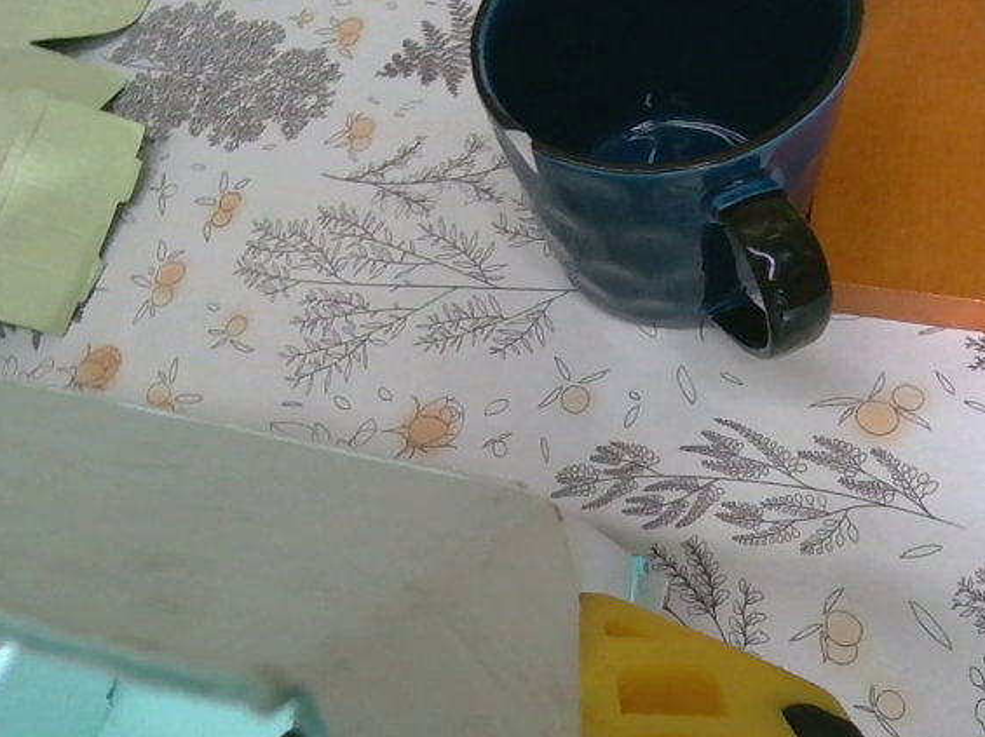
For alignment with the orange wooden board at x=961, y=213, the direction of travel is right.
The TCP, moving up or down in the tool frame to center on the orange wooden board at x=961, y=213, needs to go 31 mm up.
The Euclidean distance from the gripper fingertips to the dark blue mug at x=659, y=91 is 183 mm.
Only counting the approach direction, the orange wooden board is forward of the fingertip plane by 128 mm.
